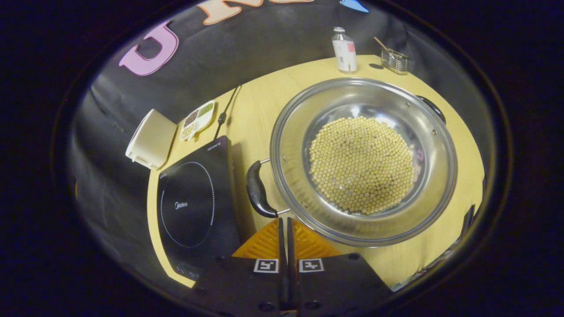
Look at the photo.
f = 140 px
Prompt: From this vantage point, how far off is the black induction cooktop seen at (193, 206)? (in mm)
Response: 212 mm

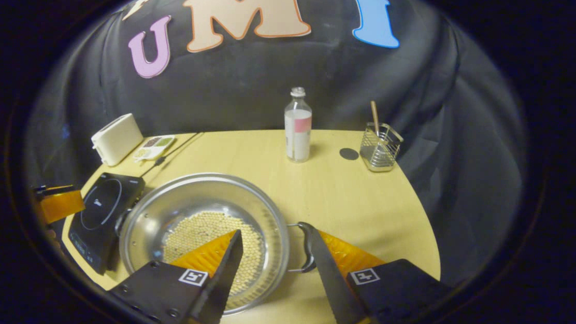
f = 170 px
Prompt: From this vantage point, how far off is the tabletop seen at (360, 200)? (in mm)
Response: 311 mm

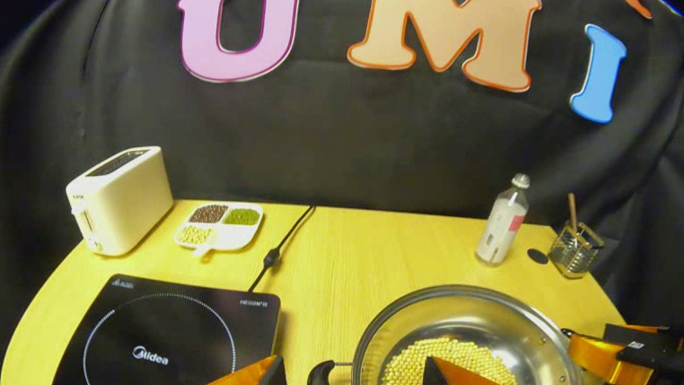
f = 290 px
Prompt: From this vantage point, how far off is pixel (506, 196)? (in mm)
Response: 421 mm

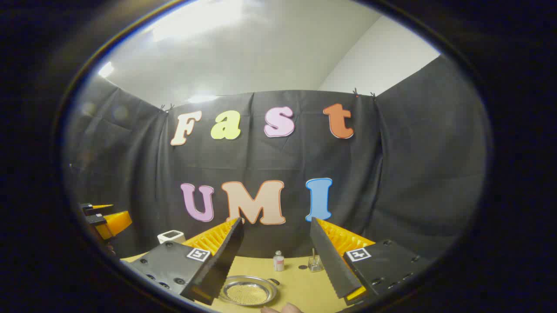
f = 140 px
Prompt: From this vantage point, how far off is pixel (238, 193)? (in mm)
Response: 785 mm

